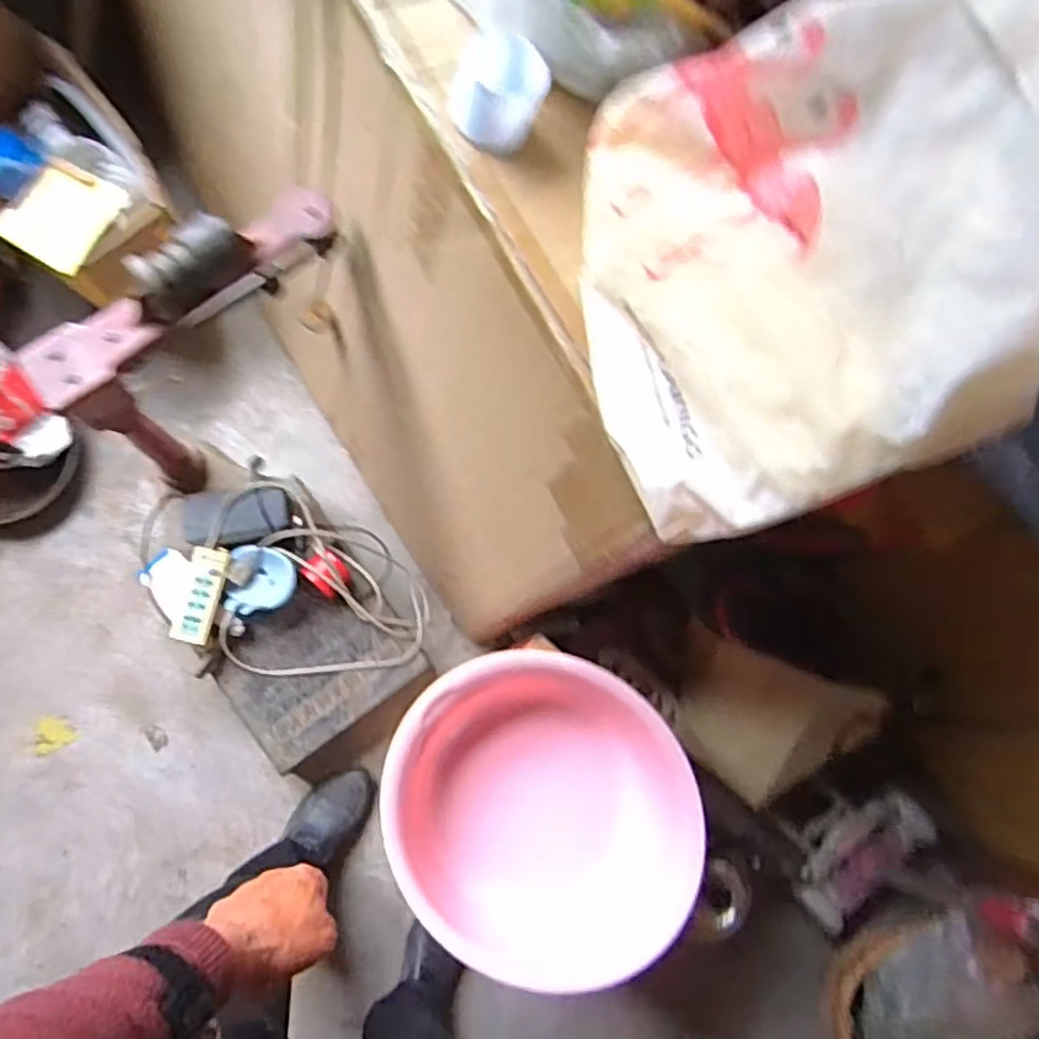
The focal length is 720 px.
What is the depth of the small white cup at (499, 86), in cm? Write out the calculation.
Edges: (523, 37), (471, 144)
Physical size ≈ 10.0 cm
Size in pixels = √((523 − 471)² + (144 − 37)²) = 119 px
Distance from the camera = focal length × physical size ÷ size in pixels = 720 × 10.0 ÷ 119 = 60.5 cm
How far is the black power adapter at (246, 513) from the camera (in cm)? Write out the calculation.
Edges: (181, 525), (297, 508)
Physical size ≈ 18.9 cm
Size in pixels = √((297 − 181)² + (525 − 508)²) = 117 px
Distance from the camera = focal length × physical size ÷ size in pixels = 720 × 18.9 ÷ 117 = 116.3 cm
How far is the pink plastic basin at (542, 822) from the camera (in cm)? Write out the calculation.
Edges: (544, 651), (544, 995)
Physical size ≈ 42.8 cm
Size in pixels = 995 − 651 = 344 px
Distance from the camera = focal length × physical size ÷ size in pixels = 720 × 42.8 ÷ 344 = 89.6 cm
